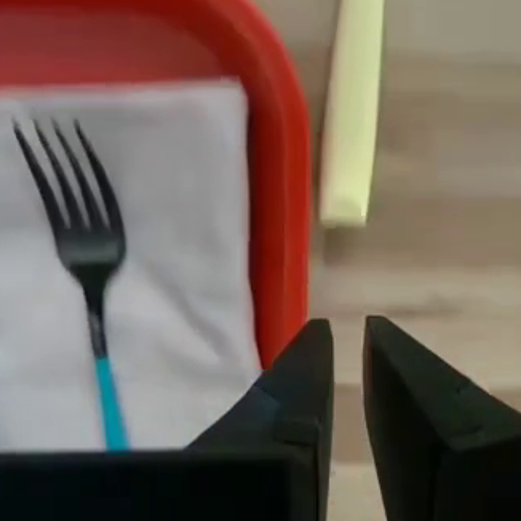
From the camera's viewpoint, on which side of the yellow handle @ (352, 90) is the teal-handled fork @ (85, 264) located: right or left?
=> left
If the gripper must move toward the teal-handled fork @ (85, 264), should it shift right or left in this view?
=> left
